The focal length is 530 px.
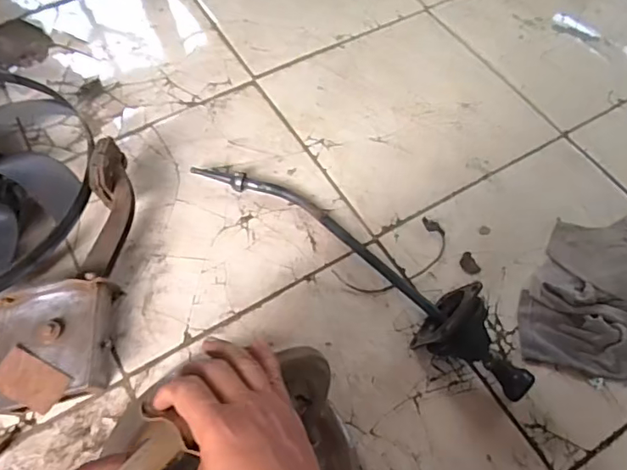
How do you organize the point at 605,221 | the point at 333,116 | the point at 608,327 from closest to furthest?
1. the point at 608,327
2. the point at 605,221
3. the point at 333,116

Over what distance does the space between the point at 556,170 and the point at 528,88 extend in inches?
7.12

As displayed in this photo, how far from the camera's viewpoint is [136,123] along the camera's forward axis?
3.044 feet

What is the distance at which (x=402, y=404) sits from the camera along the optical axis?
0.691m

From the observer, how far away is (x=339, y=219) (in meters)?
0.824

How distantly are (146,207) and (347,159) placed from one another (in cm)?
32.9

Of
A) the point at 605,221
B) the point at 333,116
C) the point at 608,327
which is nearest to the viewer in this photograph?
the point at 608,327

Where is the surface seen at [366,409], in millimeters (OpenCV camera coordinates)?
(69, 229, 691)

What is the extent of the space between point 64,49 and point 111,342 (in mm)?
587

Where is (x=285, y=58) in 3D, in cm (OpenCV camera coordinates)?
(-5.0, -32.3, 97.4)

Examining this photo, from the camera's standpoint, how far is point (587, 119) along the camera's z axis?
35.19 inches

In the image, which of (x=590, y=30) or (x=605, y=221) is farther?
(x=590, y=30)

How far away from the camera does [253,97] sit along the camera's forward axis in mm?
941

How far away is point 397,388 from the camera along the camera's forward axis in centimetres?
70.2

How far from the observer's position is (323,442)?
638 mm

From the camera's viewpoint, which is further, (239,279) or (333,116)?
(333,116)

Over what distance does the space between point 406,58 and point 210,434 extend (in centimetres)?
79.9

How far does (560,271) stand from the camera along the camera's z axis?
29.74 inches

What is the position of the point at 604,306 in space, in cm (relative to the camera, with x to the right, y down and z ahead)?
(40.7, 10.0, 71.8)

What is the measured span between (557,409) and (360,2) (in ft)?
2.639

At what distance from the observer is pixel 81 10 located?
1.046m

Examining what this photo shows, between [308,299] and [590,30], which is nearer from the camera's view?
[308,299]

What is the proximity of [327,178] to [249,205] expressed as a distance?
0.435ft
